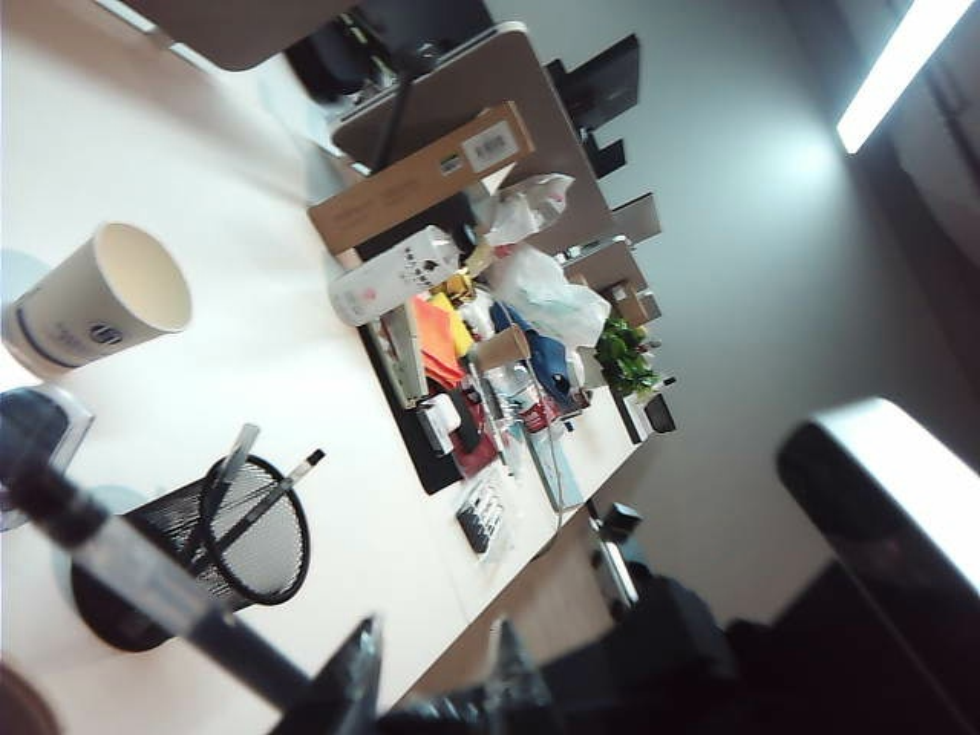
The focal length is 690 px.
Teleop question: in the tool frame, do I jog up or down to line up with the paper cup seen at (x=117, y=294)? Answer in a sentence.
To aim directly at the paper cup seen at (x=117, y=294), the end effector must shift, in its own frame, down.
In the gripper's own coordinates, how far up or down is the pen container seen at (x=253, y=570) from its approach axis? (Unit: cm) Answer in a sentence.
The up/down offset of the pen container seen at (x=253, y=570) from the tool axis, in the gripper's frame, is 23.4 centimeters down.
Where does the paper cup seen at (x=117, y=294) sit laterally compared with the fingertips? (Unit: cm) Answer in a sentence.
For the fingers to line up with the paper cup seen at (x=117, y=294), the hand should shift 21.1 centimeters to the left.
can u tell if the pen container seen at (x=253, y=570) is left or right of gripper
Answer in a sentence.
For alignment with the pen container seen at (x=253, y=570), the direction of travel is left.
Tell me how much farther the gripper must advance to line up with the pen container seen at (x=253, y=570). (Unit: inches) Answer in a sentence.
Along the tool axis, the pen container seen at (x=253, y=570) sits beyond the tool tip by 9.7 inches.
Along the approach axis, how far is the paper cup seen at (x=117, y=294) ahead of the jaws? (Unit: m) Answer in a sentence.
Moving straight along its axis, the tool tip reaches the level of the paper cup seen at (x=117, y=294) after 0.298 meters.
